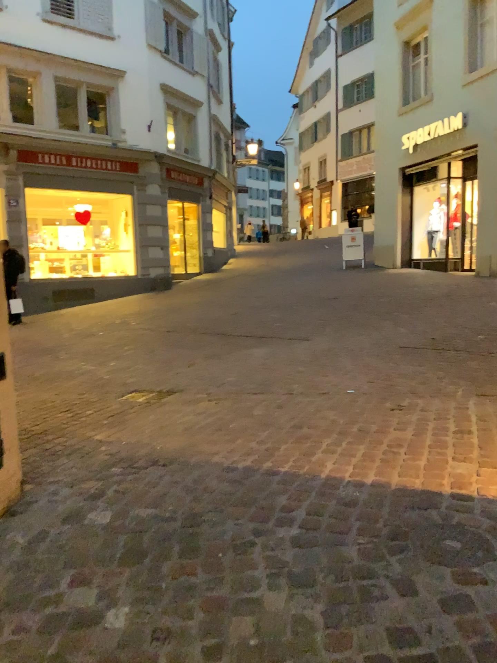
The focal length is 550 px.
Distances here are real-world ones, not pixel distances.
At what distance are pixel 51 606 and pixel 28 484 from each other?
111 centimetres

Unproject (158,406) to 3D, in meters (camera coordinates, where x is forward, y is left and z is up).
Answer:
(4.32, 0.70, -0.65)

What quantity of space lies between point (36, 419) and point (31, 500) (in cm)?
158

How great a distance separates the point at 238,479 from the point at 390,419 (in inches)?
48.7

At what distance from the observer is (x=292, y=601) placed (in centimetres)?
180

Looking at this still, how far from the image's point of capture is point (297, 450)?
121 inches

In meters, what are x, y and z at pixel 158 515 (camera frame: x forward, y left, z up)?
(2.42, 0.39, -0.84)

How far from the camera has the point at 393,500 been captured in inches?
94.9

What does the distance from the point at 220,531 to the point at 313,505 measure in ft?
1.43

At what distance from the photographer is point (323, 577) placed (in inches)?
75.0

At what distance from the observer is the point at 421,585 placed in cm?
183

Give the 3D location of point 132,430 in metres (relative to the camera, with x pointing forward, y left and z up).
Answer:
(3.74, 0.79, -0.72)

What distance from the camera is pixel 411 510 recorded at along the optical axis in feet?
7.54

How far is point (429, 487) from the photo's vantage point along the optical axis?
251cm

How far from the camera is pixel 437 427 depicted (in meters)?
3.31

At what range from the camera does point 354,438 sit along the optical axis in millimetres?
3240

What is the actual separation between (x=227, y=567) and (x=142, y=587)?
0.31 metres
